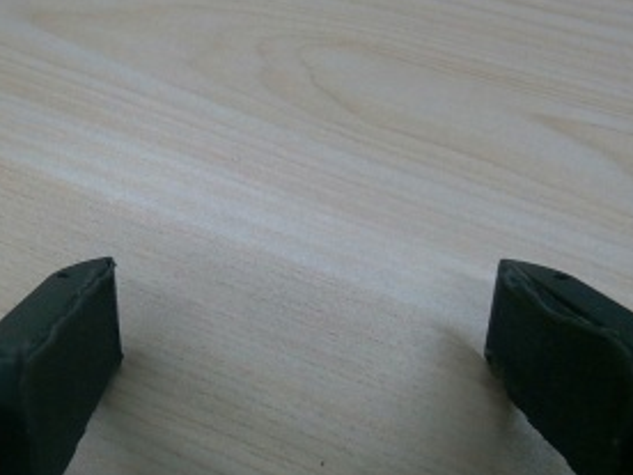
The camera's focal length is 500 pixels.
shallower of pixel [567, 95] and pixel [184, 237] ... pixel [184, 237]
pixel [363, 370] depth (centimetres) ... 10.6
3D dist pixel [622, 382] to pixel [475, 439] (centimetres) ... 4.2
